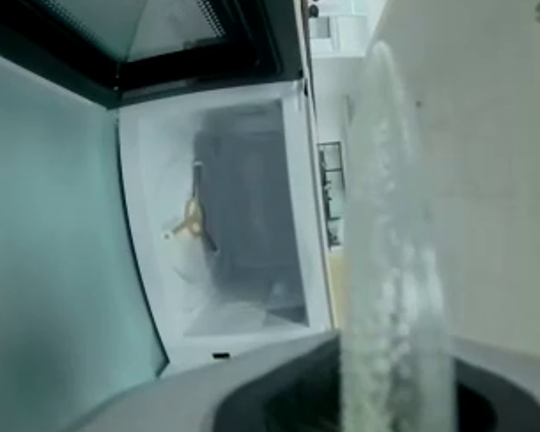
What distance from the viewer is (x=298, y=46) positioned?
222 mm

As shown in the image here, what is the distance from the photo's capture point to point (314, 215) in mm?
316

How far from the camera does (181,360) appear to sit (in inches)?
15.23

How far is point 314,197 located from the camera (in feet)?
1.03
